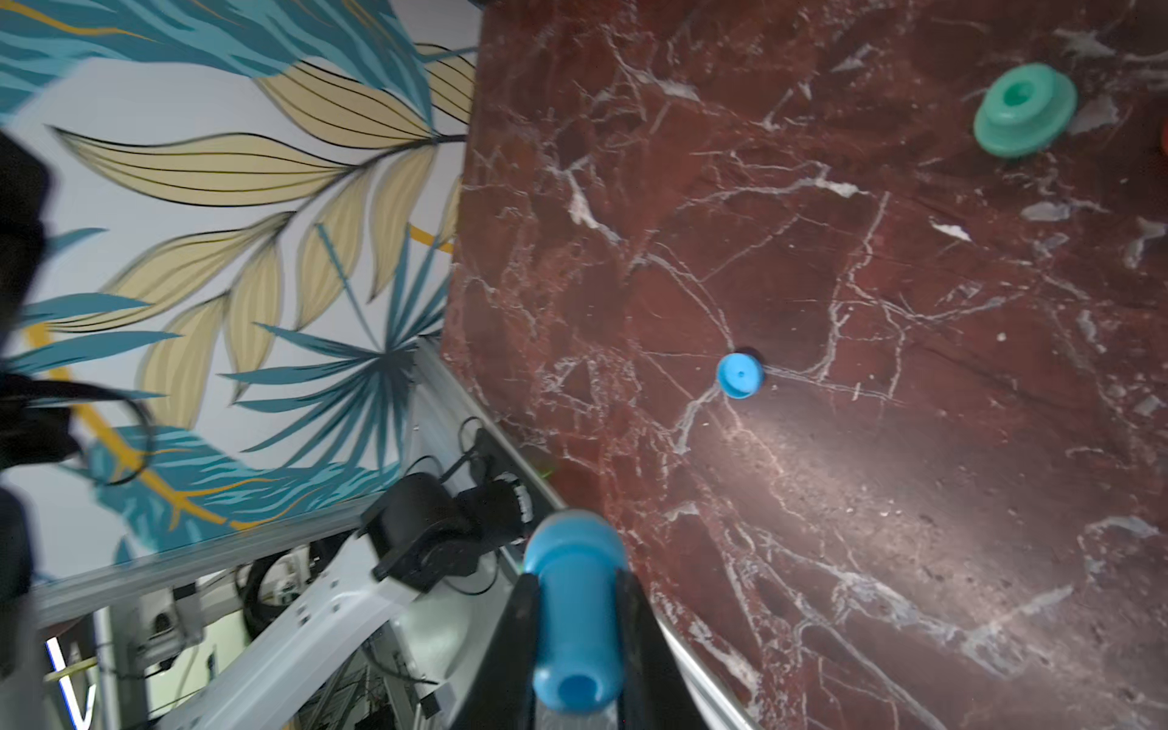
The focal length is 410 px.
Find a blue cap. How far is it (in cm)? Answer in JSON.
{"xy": [740, 371], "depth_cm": 25.8}
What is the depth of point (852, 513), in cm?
22.3
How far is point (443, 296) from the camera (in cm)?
64.3
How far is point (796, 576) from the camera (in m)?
0.247
